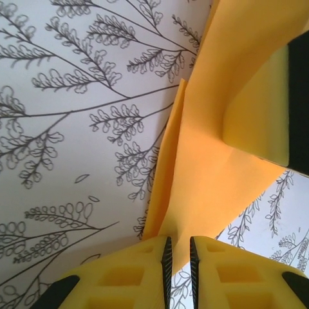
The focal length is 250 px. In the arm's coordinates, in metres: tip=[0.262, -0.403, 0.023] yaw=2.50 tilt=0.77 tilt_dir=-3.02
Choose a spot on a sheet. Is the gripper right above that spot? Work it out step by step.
Sheet: at (203, 161)
Going straight down, the gripper lands at: (173, 243)
Error right in the image ≈ 0.012 m
Error up in the image ≈ 0.032 m
Image right, in the arm's axes = (cos(yaw), sin(yaw)) = (cos(2.50), sin(2.50)) = (-0.801, 0.598)
Image up, in the arm's axes = (-sin(yaw), cos(yaw)) = (-0.598, -0.801)
Move = error right · image right + error up · image up = 0.012 · (-0.801, 0.598) + 0.032 · (-0.598, -0.801) = (-0.029, -0.018) m
New position = tip + move = (0.262, -0.403) + (-0.029, -0.018) = (0.233, -0.421) m
Distance to move = √((-0.029)² + (-0.018)²) = 0.034 m
Lined up (within 0.02 m)? 0.034 ≥ 0.02, so no
